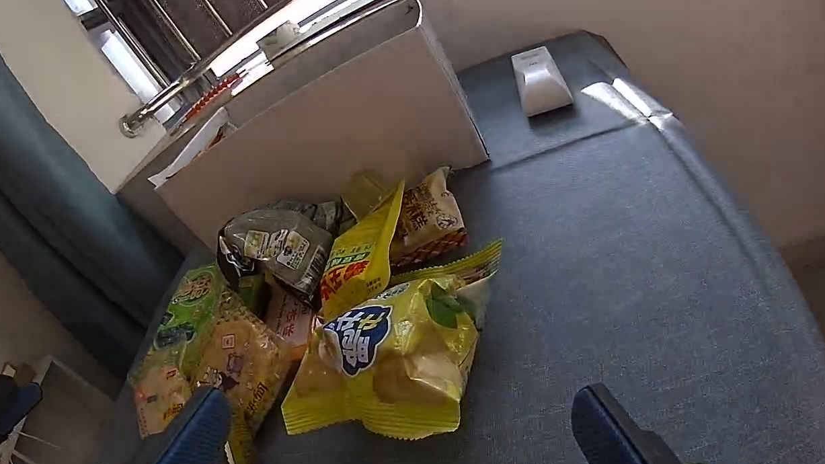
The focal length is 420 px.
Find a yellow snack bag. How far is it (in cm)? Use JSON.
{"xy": [391, 365], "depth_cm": 15.8}
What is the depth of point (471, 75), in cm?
45.8
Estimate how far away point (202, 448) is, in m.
0.089
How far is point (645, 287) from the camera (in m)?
0.177
